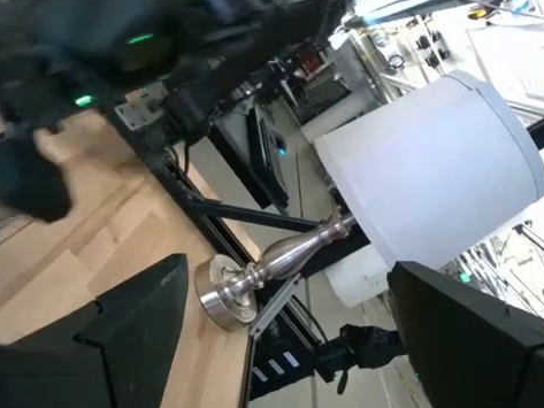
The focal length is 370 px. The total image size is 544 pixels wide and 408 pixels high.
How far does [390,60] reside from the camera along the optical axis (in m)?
4.51

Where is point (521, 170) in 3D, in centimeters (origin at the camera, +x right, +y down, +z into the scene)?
(27.9, -3.7, 42.6)

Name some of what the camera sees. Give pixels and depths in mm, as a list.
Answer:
- white lamp shade (427, 169): 437 mm

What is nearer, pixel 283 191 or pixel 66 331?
pixel 66 331

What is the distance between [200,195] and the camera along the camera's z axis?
0.69 metres

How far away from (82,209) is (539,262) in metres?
5.05

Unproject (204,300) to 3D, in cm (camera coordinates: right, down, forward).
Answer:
(-10.7, 15.2, 58.0)

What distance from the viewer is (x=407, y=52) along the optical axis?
445.0 centimetres

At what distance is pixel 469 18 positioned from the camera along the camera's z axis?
415.3 cm

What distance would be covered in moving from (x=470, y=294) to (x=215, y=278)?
1.779ft

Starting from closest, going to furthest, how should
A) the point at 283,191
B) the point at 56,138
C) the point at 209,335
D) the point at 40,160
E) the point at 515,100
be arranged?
the point at 40,160 → the point at 56,138 → the point at 209,335 → the point at 283,191 → the point at 515,100

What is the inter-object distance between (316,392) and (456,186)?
254.0 centimetres

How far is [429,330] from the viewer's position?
0.09 m

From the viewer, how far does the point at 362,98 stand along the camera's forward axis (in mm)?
4635

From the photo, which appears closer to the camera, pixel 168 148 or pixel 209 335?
pixel 209 335

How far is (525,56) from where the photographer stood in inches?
149.44

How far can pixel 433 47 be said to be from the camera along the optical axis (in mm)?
4370

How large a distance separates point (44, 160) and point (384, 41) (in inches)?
192.32
